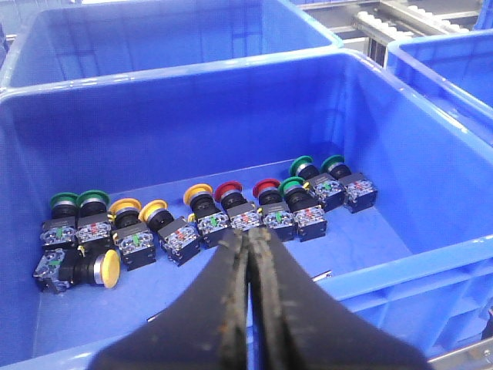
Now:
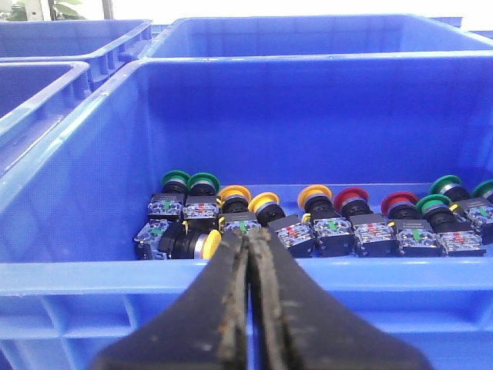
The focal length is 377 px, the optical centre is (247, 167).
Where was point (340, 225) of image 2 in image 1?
[220, 219]
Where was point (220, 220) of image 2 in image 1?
[114, 236]
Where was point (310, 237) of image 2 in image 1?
[196, 236]
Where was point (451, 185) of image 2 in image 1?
[305, 164]
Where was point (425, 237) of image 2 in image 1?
[284, 217]
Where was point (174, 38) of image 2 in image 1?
[31, 43]
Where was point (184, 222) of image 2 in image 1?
[79, 247]
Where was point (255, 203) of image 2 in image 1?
[145, 213]
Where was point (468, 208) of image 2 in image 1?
[316, 184]
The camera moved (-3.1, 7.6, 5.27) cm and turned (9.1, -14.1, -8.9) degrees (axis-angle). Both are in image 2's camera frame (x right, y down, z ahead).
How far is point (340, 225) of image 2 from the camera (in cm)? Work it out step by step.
In image 1: (220, 219)
Lens distortion: small
Corrected for the turn = (220, 219) rotated by (-9.1, 14.1, 8.9) degrees = (301, 285)
Parallax in y = 285 - 225 = 60 px
Pixels from centre = 285 - 167 = 118 px
Depth = (focal length * move down - pixels from centre * move ahead) / parallax = (377 * 7.6 - 118 * 5.27) / 60 = (2865.2 - 621.86) / 60 = 2243.34 / 60 = 37.4 cm
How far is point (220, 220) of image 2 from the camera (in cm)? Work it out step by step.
In image 1: (114, 236)
Lens distortion: small
Corrected for the turn = (114, 236) rotated by (-9.1, 14.1, 8.9) degrees = (195, 280)
Parallax in y = 280 - 220 = 60 px
Pixels from centre = 280 - 167 = 113 px
Depth = (focal length * move down - pixels from centre * move ahead) / parallax = (377 * 7.6 - 113 * 5.27) / 60 = (2865.2 - 595.51) / 60 = 2269.69 / 60 = 37.8 cm
